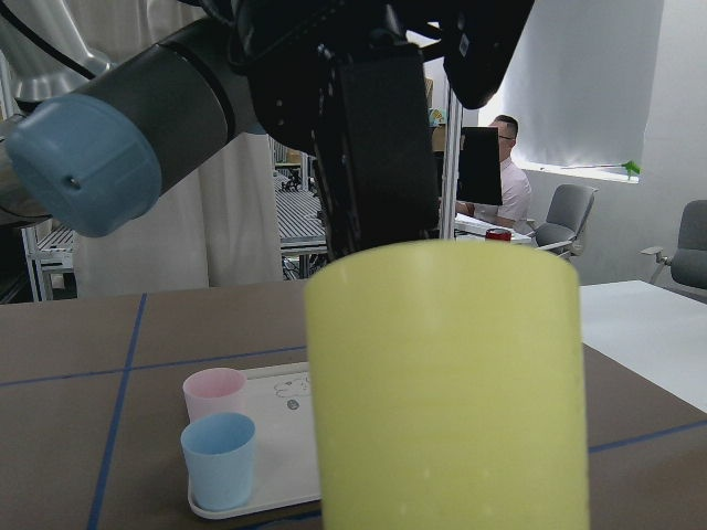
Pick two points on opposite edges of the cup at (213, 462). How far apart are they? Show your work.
Physical size: about 6.8 cm
Edges: (186, 462), (253, 462)
Size in the image = 253 - 186 = 67 px
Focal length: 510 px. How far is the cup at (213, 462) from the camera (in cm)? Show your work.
Distance = focal length * physical size / size in the image = 510 * 6.8 / 67 = 51.8 cm
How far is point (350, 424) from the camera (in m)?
0.119
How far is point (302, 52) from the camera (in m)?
0.220
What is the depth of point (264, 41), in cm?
22.0
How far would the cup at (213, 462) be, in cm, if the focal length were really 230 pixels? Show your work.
Distance = focal length * physical size / size in the image = 230 * 6.8 / 67 = 23.3 cm
